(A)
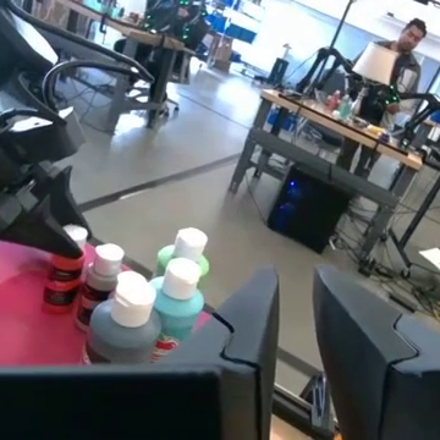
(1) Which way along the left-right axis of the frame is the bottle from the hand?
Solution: Left.
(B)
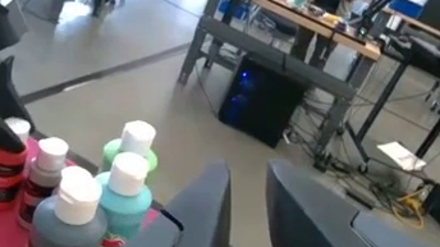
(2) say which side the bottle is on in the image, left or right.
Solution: Left.
